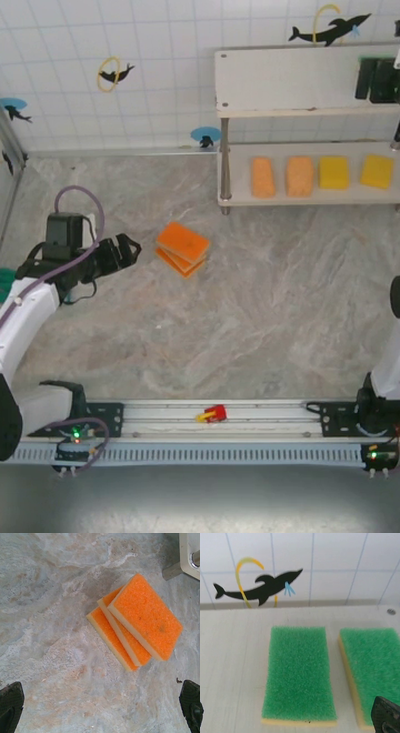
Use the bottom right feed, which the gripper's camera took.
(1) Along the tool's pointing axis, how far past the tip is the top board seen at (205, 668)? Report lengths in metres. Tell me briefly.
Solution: The gripper's remaining advance to be level with the top board seen at (205, 668) is 0.099m.
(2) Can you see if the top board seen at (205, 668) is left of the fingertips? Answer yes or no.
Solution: yes
